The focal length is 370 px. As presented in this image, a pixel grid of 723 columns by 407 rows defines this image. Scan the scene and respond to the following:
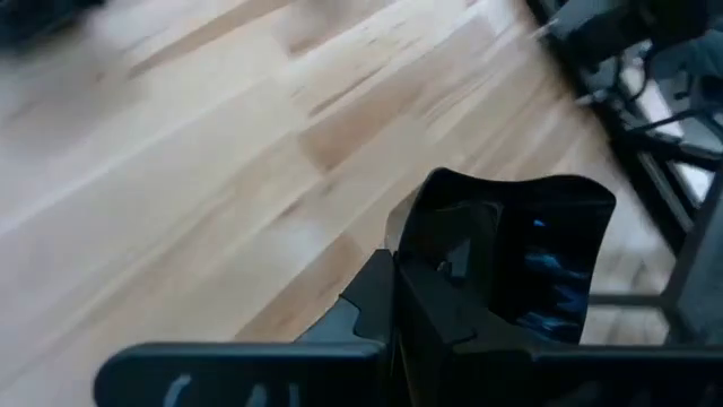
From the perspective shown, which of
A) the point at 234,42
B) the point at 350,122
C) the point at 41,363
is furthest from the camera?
the point at 350,122

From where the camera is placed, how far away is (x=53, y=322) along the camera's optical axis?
208 mm

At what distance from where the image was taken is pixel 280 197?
11.07 inches

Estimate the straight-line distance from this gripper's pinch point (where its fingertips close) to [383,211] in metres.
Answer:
0.211

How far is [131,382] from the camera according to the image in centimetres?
3.5

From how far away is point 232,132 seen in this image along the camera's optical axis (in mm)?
273

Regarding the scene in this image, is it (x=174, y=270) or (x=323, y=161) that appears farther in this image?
(x=323, y=161)

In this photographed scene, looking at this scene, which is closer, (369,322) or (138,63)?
(369,322)

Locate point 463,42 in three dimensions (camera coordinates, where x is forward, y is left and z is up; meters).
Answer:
(0.405, -0.111, 0.183)

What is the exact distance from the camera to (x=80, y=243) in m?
0.220

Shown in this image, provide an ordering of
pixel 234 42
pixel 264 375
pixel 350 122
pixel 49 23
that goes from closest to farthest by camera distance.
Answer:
pixel 264 375 < pixel 49 23 < pixel 234 42 < pixel 350 122

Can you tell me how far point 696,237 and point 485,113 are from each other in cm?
21.6

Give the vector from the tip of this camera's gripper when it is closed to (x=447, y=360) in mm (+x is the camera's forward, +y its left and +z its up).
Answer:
(-49, -4, -6)

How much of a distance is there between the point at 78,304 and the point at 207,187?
0.102 meters

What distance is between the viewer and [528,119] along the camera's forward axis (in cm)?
43.2

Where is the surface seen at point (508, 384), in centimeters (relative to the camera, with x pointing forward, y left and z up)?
(4.2, -1.7, -2.1)

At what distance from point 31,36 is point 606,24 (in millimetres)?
549

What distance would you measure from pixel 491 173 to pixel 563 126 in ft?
0.501

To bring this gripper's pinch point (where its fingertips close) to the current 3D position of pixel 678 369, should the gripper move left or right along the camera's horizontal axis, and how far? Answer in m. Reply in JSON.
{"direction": "right", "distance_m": 0.021}

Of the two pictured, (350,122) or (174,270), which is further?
(350,122)

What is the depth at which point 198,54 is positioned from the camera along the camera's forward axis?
27.1cm

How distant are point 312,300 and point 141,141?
0.163m

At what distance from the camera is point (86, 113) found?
0.763 feet

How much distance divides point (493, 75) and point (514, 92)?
0.036 meters

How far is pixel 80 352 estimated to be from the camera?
211mm

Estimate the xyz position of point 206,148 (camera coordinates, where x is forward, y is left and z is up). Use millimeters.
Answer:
(263, 114, 42)

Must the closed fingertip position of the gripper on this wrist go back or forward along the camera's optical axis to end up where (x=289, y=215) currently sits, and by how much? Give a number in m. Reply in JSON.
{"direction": "forward", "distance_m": 0.172}
